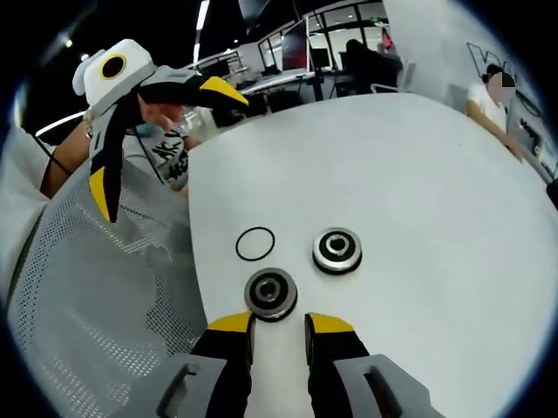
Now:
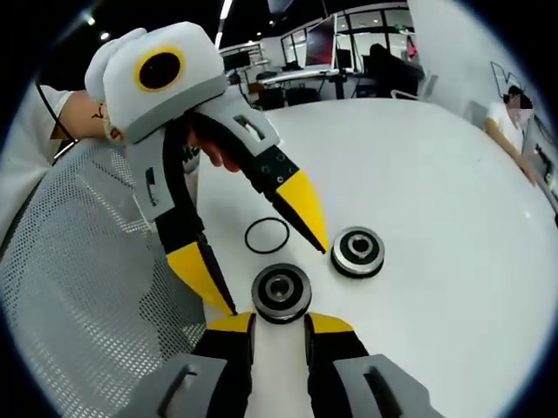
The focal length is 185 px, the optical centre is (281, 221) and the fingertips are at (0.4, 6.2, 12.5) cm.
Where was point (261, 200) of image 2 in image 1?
[248, 210]
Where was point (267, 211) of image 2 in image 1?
[253, 221]
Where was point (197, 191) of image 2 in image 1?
[188, 205]
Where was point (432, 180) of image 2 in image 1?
[410, 171]
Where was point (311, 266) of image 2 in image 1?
[295, 267]
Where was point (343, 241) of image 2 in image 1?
[321, 242]
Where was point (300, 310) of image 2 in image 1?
[289, 308]
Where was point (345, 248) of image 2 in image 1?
[324, 248]
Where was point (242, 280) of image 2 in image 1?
[236, 285]
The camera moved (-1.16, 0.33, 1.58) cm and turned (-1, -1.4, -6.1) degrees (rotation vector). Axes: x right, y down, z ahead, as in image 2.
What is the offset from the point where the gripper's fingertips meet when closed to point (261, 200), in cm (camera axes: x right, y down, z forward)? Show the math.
In image 1: (248, 210)
Lens distortion: small
Corrected for the turn = (248, 210) rotated by (1, 1.4, 6.1) degrees = (254, 204)
Shift in x = 254 - 261 = -7 px, too small to triangulate
Depth ≈ 20.8 cm
Right of the camera = (x - centre x) · depth / focal length = (261 - 281) · 20.8 / 185 = -2.2 cm
Down from the camera = (y - centre y) · depth / focal length = (200 - 221) · 20.8 / 185 = -2.4 cm
Offset = (right, down, depth) - fingertips = (-2.2, -2.4, 20.8) - (0.4, 6.2, 12.5) = (-2.6, -8.6, 8.3) cm
Would closing now pinch that exact spot? no
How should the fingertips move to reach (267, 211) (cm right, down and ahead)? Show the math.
In image 1: (253, 221)
Lens distortion: small
Corrected for the turn = (253, 221) rotated by (1, 1.4, 6.1) degrees = (258, 215)
Shift in x = 258 - 267 = -9 px, too small to triangulate
Depth ≈ 19.5 cm
Right of the camera = (x - centre x) · depth / focal length = (267 - 281) · 19.5 / 185 = -1.5 cm
Down from the camera = (y - centre y) · depth / focal length = (211 - 221) · 19.5 / 185 = -1.1 cm
Offset = (right, down, depth) - fingertips = (-1.5, -1.1, 19.5) - (0.4, 6.2, 12.5) = (-1.9, -7.3, 7.0) cm
Would closing now pinch that exact spot? no
